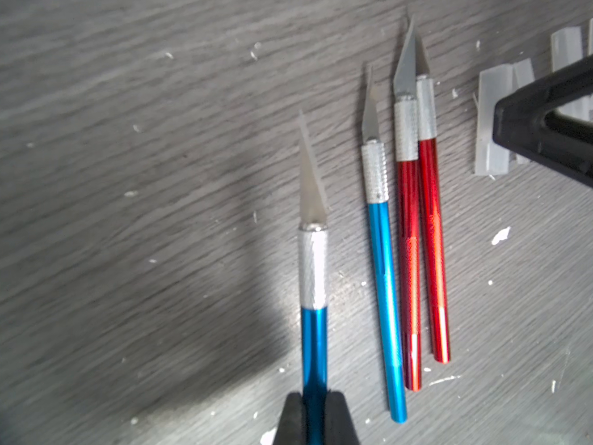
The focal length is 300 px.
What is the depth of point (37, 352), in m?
0.08
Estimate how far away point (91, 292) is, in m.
0.09
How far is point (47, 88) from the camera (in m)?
0.07
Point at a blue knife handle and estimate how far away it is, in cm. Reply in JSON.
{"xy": [377, 210], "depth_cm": 11.1}
